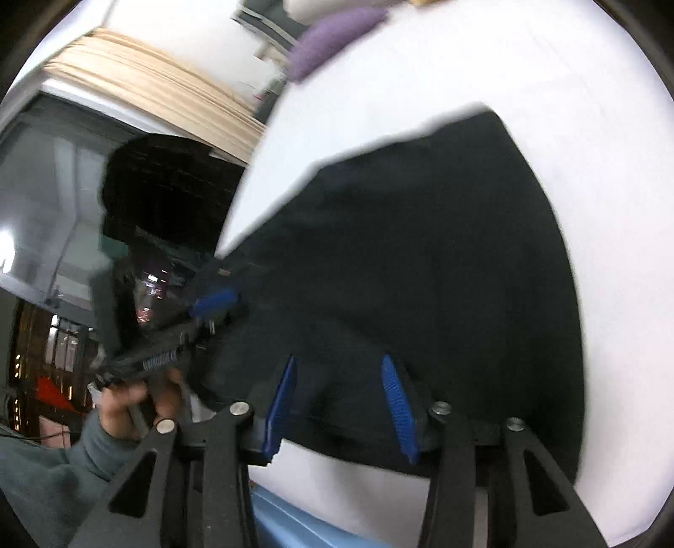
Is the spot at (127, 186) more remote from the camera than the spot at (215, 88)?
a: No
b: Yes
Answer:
a
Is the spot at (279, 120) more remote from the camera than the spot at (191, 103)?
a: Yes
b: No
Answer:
b
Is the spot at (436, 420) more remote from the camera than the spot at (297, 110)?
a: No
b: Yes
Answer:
a
